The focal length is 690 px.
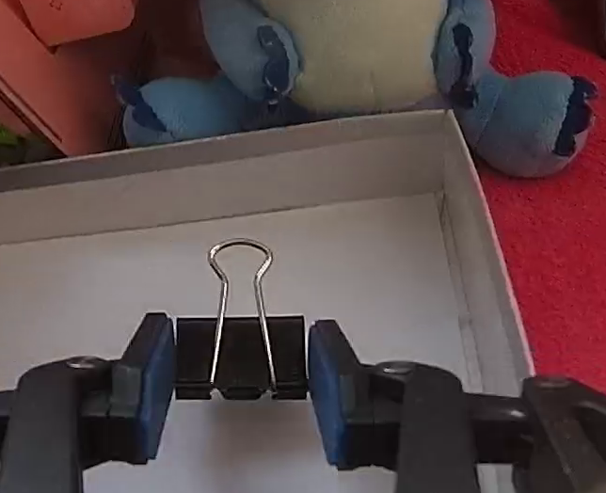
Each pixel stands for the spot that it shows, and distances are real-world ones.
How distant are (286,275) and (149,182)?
55mm

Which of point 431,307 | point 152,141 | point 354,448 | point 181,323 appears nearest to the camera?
point 354,448

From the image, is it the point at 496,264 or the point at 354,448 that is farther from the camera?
the point at 496,264

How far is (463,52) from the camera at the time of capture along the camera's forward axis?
0.208 metres

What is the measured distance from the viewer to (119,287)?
22.4 cm

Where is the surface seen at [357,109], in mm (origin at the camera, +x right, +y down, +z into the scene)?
(17, -42, 216)

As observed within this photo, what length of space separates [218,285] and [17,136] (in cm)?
9.1

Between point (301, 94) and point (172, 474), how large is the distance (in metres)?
0.120

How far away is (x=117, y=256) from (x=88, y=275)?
12 millimetres

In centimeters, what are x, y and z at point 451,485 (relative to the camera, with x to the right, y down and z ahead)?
(1.6, 2.5, 7.0)

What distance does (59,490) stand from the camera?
6.6cm

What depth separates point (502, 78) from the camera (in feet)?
0.742

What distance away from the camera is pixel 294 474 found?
175mm

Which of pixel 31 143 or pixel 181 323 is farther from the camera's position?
pixel 31 143

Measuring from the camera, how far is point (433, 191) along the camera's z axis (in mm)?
226

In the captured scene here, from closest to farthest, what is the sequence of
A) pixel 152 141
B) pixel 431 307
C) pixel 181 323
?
1. pixel 181 323
2. pixel 431 307
3. pixel 152 141

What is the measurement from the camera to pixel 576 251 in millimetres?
207

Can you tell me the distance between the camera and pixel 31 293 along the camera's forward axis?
8.96 inches

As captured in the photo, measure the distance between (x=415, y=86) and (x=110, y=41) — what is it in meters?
0.110

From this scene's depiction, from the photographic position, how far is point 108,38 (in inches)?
9.35

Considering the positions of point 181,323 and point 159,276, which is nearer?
point 181,323

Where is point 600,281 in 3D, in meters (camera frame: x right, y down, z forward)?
(0.089, 0.012, 0.198)

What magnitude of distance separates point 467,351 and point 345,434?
0.100 meters
